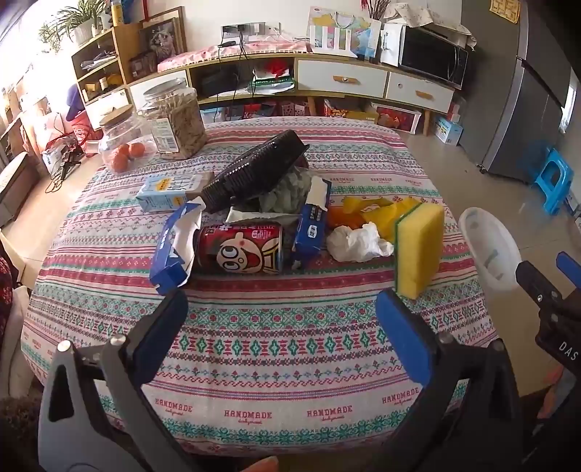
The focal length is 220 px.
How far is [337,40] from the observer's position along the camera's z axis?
2.750 ft

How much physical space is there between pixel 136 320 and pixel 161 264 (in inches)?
3.10

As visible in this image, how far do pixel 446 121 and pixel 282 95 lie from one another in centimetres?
107.1

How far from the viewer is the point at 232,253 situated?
8.18 inches

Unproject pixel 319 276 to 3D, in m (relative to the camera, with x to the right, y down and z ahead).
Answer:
(0.042, 0.052, 0.237)

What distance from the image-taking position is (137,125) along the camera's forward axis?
350mm

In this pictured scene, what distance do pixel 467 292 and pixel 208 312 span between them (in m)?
0.324

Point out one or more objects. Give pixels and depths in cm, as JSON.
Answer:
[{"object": "yellow sponge", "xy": [419, 248], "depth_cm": 16.9}, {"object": "red drink can", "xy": [241, 247], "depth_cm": 20.8}, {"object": "black plastic tray", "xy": [256, 170], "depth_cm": 20.0}, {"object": "small milk box", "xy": [166, 191], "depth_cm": 27.1}, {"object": "crumpled white tissue", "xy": [357, 243], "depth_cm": 21.2}]

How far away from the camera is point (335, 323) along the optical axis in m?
0.202

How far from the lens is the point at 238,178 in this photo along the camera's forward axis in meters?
0.213

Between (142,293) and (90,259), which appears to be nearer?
(142,293)

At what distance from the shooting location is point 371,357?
0.175 metres

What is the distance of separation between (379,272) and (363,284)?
2.6cm

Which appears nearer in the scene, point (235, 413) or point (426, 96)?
point (235, 413)

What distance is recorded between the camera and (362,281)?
0.230 meters

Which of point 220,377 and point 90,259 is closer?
point 220,377

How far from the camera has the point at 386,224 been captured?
0.807 feet

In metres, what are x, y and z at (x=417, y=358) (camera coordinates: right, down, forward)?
(0.053, 0.051, 0.064)
